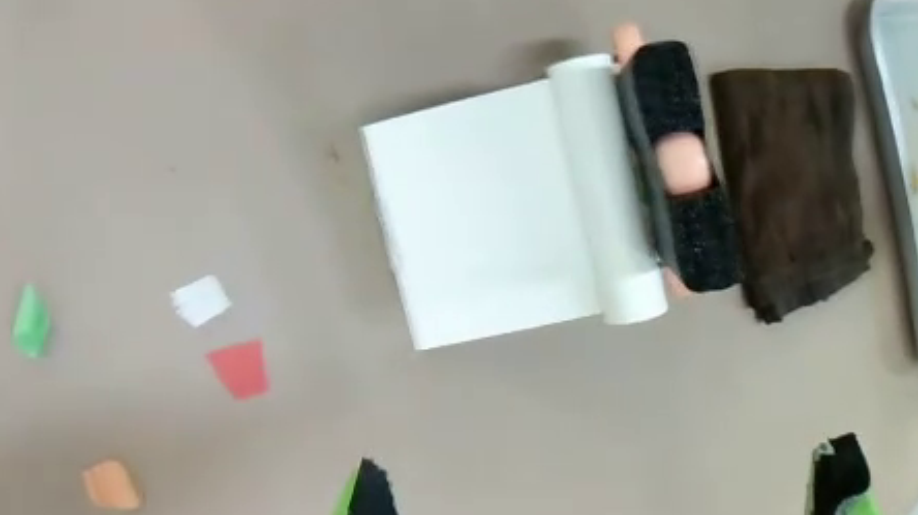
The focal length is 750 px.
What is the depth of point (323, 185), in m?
0.309
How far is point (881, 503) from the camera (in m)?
0.584
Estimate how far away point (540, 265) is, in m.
0.313
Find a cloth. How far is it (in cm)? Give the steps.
Location: (780, 118)
Edge pixels: (779, 72), (812, 303)
Apparent size = √((812 − 779)² + (303 − 72)²) = 233 px
Physical size ≈ 16.4 cm
Depth = focal length × physical size / apparent size = 750 × 16.4 / 233 = 52.8 cm
